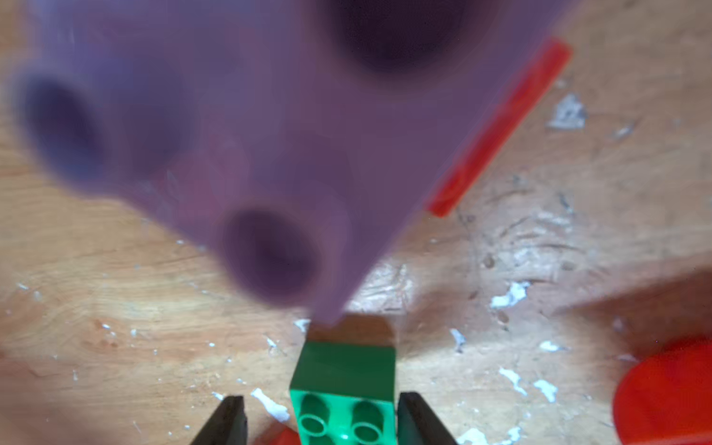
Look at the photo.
Question: How far off is the surface at [556, 189] from whoever took this picture? Report lengths in inches. A rough figure will do. Reply in plain English.
Answer: The image puts the surface at [556, 189] at a depth of 3 inches.

Question: Can you tell me which is farther away, the surface at [104, 348] or the surface at [258, 241]? Reply in plain English.
Answer: Of the surface at [104, 348] and the surface at [258, 241], the one with the larger depth is the surface at [104, 348].

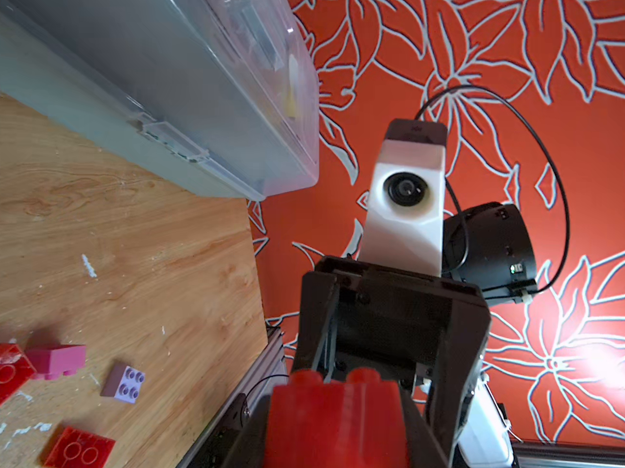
Question: How far off is the surface at [362, 165] from whoever took this picture? Report lengths in inches. A rough figure will do. Reply in plain English.
Answer: The image puts the surface at [362, 165] at a depth of 29 inches.

Question: Can you tell me which is farther away, the surface at [93, 344] or the surface at [118, 70]? Reply in plain English.
Answer: Of the surface at [93, 344] and the surface at [118, 70], the one with the larger depth is the surface at [93, 344].

